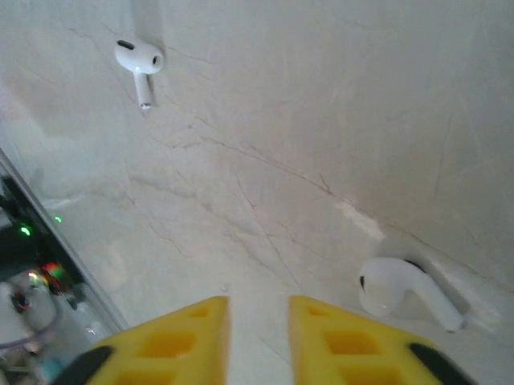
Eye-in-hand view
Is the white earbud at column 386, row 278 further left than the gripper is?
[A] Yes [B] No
B
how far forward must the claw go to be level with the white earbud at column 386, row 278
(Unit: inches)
0.7 in.
